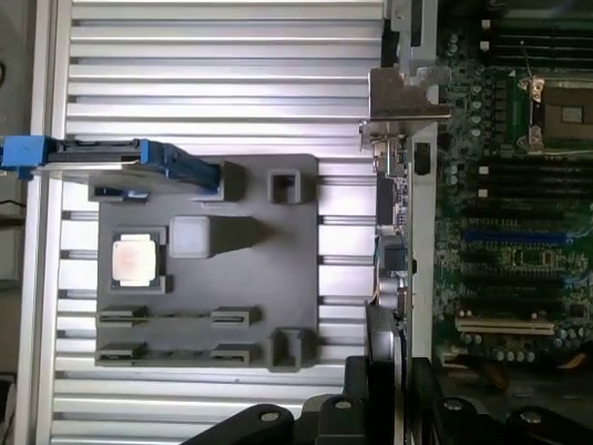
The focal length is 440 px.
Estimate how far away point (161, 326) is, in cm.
42.2
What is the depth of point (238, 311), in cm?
40.4
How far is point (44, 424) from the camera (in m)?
0.432
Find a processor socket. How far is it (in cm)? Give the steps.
Pixel: (578, 113)
Edges: (572, 77), (575, 149)
Apparent size = √((575 - 572)² + (149 - 77)²) = 72 px
Actual size ≈ 6.8 cm
Depth = focal length × actual size / apparent size = 440 × 6.8 / 72 = 41.6 cm
